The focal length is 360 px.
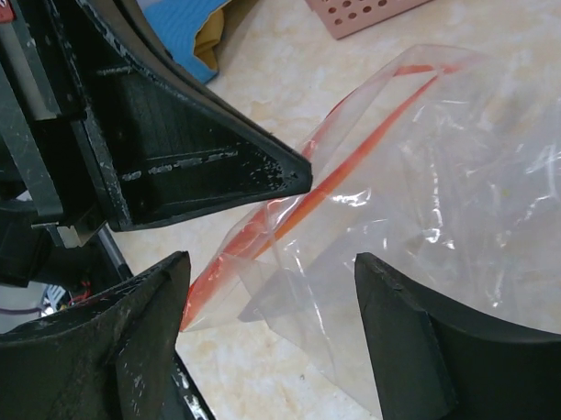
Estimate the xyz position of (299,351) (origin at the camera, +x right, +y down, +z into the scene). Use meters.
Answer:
(0.015, 0.114, 0.286)

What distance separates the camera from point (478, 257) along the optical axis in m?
0.24

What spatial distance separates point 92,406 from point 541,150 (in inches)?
11.48

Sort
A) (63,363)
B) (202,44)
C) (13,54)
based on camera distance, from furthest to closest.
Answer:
(202,44), (13,54), (63,363)

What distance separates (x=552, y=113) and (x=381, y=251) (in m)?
0.15

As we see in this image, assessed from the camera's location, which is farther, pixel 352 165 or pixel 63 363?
pixel 352 165

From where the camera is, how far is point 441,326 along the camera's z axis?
0.08 metres

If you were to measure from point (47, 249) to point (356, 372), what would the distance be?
35.7 centimetres

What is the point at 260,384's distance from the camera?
0.965 feet

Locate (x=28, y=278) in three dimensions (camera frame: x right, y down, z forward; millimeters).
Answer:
(-269, 73, 379)

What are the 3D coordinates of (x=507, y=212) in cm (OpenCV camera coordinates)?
(15.6, 0.2, 24.4)

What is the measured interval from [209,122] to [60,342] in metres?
0.10

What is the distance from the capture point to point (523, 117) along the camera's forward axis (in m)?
0.26

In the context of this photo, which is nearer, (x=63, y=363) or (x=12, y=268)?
(x=63, y=363)

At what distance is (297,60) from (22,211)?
33.6 centimetres

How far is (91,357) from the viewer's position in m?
0.07

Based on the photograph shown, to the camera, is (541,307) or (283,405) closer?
(541,307)

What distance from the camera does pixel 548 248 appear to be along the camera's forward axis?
22.5 centimetres

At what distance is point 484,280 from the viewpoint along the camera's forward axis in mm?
237

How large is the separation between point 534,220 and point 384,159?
118 mm

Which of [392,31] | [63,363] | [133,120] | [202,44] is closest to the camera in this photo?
[63,363]

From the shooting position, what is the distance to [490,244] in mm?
243

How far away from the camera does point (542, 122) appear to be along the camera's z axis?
25.2cm
